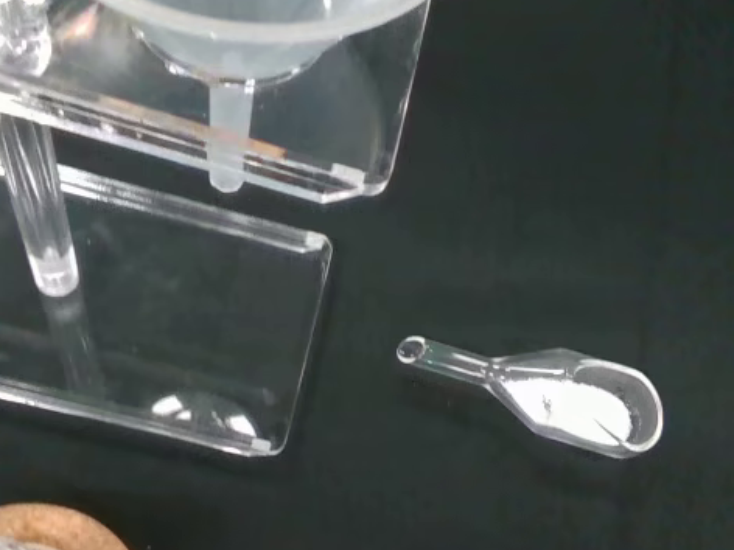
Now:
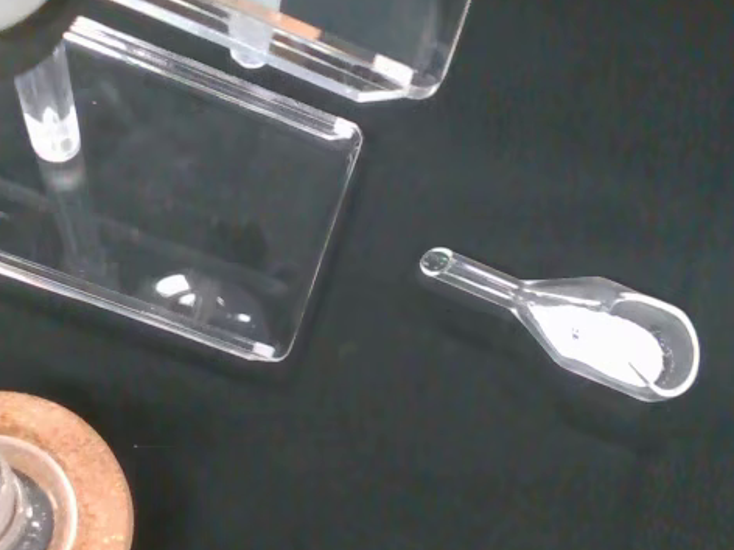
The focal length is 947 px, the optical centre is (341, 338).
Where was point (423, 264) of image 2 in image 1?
[400, 353]
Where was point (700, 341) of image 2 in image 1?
[661, 397]
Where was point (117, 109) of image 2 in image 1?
[109, 243]
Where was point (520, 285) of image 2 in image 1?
[489, 362]
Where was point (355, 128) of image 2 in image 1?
[324, 239]
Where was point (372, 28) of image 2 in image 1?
[327, 144]
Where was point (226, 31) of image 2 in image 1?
[206, 158]
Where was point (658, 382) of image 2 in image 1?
[629, 440]
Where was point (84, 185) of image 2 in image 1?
[84, 316]
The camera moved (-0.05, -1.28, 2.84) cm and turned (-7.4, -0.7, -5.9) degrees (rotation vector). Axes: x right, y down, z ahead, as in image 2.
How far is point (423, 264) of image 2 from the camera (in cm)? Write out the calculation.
Same point in image 1: (400, 353)
Lens distortion: small
Without the rotation = (400, 353) rotated by (7.4, 0.7, 5.9) degrees = (416, 237)
Shift in y = 237 - 264 = -27 px
Pixels from centre = 237 - 338 = -101 px
Depth = (focal length · move down - pixels from centre · move ahead) / shift = (947 · (-1.28) - (-101) · 2.84) / (-27) = (-1212.16 - (-286.84)) / (-27) = -925.32 / (-27) = 34.3 cm
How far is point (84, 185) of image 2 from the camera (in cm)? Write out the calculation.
Same point in image 1: (84, 316)
Lens distortion: small
Without the rotation = (84, 316) rotated by (7.4, 0.7, 5.9) degrees = (103, 167)
Shift in x = 103 - 84 = 19 px
Pixels from centre = 103 - 341 = -238 px
Depth = (focal length · move right - pixels from centre · move ahead) / shift = (947 · (-0.05) - (-238) · 2.84) / 19 = (-47.35 - (-675.92)) / 19 = 628.57 / 19 = 33.1 cm
